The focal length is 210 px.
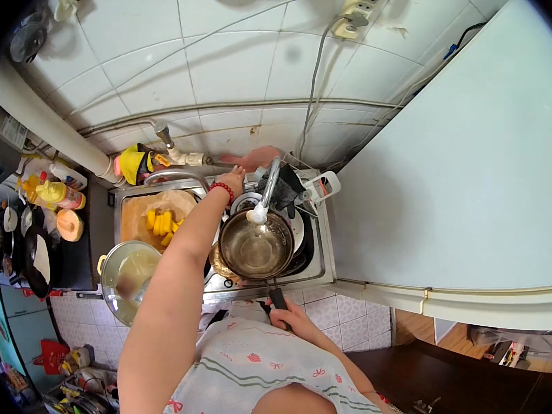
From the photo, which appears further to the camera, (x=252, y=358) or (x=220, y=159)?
(x=220, y=159)

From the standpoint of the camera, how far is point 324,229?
713mm

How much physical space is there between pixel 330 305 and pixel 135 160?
1500 mm

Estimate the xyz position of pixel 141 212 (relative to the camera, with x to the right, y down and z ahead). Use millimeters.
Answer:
(-455, 15, 616)

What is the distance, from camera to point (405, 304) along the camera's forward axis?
1.575 ft

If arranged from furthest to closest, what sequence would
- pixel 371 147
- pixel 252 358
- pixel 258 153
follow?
pixel 258 153
pixel 371 147
pixel 252 358

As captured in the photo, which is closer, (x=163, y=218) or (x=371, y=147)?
(x=163, y=218)

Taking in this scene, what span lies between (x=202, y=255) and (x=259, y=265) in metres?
0.213

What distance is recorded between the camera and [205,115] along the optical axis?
604mm

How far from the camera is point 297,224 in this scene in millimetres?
712

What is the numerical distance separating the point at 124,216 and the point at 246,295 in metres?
0.508

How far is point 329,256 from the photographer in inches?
27.49

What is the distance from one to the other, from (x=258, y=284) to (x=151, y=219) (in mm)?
403

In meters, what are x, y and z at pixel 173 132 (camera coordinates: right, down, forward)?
(-0.352, -0.256, 0.640)

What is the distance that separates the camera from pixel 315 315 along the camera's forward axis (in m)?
1.395

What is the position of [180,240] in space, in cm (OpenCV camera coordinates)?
(-15.5, 5.3, 31.7)

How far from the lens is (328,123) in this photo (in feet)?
2.520

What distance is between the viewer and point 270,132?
2.567 ft

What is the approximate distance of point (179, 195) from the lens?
0.622 m

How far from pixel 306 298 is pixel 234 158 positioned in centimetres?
106.5

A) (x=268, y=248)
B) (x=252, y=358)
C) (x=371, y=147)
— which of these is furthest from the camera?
(x=371, y=147)

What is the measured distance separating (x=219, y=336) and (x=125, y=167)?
0.612 m

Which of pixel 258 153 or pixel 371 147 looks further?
pixel 258 153
